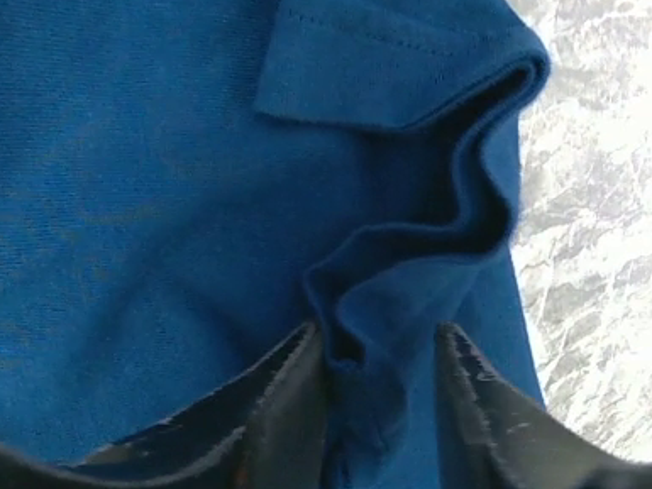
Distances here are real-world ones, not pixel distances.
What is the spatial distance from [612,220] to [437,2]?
8.2 centimetres

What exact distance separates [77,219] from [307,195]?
46mm

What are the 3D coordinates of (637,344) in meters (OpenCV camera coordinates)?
(0.097, 0.031, 0.196)

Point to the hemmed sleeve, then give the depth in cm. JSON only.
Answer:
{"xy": [376, 34], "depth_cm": 14.1}

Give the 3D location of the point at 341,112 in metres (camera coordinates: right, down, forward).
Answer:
(0.004, -0.028, 0.142)

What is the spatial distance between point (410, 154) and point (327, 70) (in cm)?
2.7

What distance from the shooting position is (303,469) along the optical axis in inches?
4.31

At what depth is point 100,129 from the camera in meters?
0.132

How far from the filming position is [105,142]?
0.132 m

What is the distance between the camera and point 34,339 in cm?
13.6

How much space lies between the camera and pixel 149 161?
13.5 cm

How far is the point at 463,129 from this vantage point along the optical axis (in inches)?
5.89

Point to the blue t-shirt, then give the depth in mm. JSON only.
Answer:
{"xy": [71, 134], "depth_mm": 130}

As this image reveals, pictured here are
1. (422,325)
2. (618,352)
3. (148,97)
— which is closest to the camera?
(148,97)

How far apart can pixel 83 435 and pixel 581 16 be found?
0.495ft

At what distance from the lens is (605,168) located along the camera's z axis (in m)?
0.175

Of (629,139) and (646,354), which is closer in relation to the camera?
(629,139)

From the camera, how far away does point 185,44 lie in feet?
0.438

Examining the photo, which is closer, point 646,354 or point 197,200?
point 197,200
